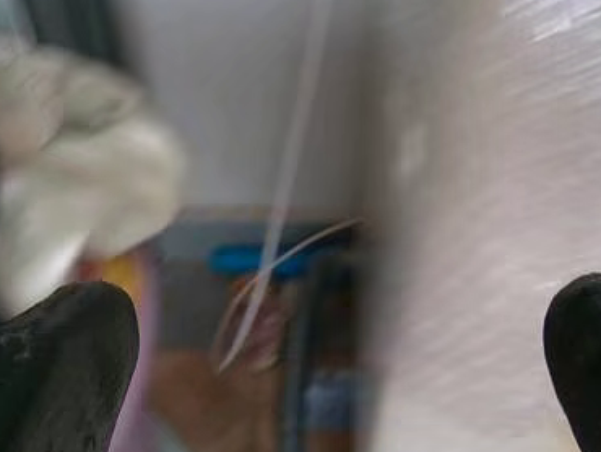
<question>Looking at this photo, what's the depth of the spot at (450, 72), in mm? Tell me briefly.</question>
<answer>The spot at (450, 72) has a depth from the camera of 267 mm.</answer>
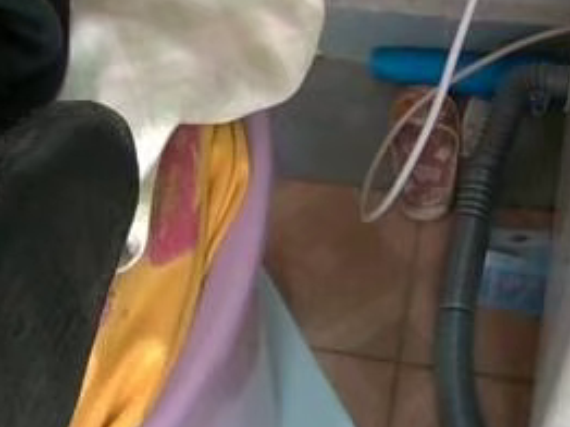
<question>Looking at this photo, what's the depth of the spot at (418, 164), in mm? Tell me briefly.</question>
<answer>The spot at (418, 164) has a depth from the camera of 929 mm.</answer>
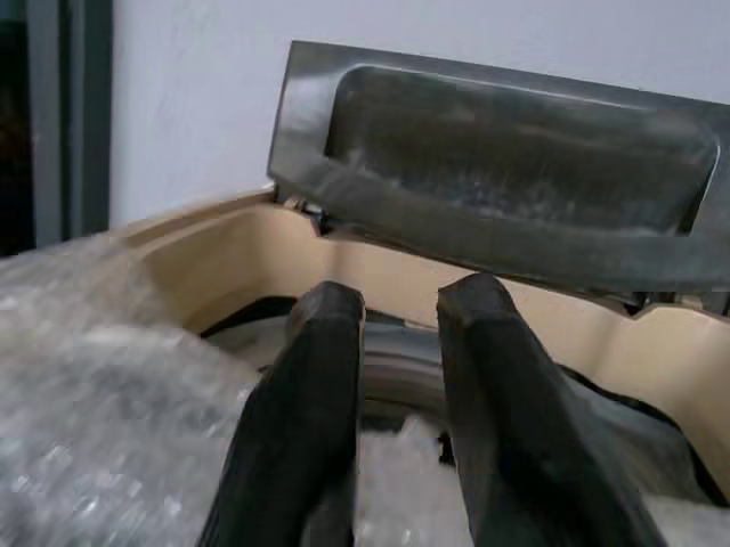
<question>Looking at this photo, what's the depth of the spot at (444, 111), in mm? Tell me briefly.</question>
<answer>The spot at (444, 111) has a depth from the camera of 426 mm.</answer>
